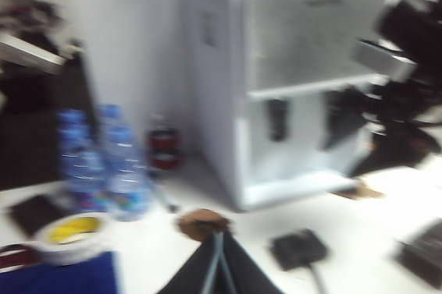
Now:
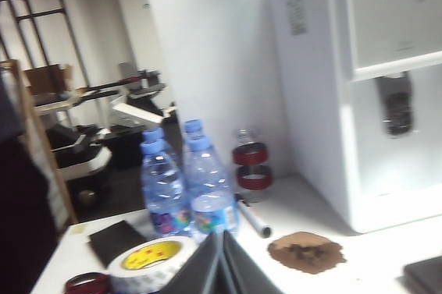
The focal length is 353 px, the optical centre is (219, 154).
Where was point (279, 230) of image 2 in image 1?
[184, 206]
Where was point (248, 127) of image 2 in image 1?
[161, 113]
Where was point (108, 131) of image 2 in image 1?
[1, 70]
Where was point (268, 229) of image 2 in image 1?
[175, 206]
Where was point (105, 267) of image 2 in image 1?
[30, 237]
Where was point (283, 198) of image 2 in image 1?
[189, 177]
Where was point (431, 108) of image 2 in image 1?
[302, 120]
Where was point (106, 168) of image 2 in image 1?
[0, 115]
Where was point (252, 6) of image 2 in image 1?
[171, 6]
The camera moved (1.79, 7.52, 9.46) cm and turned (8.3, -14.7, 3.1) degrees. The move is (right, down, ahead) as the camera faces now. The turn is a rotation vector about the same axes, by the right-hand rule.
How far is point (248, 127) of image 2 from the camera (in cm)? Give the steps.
Same point in image 1: (161, 113)
Lens distortion: small
With the camera's turn undone = (161, 113) rotated by (-8.3, 14.7, -3.1) degrees = (252, 165)
Parallax in y = 165 − 127 = 38 px
Pixels from centre = 165 − 154 = 11 px
Depth = (focal length × move down − pixels from centre × move ahead) ÷ parallax = (353 × 7.52 − 11 × 9.46) ÷ 38 = (2654.56 − 104.06) ÷ 38 = 2550.5 ÷ 38 = 67.1 cm
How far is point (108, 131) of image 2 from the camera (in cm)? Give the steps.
Same point in image 1: (1, 70)
Lens distortion: small
With the camera's turn undone = (1, 70) rotated by (-8.3, 14.7, -3.1) degrees = (112, 137)
Parallax in y = 137 − 131 = 6 px, too small to triangulate
Estimated depth ≈ 372.3 cm
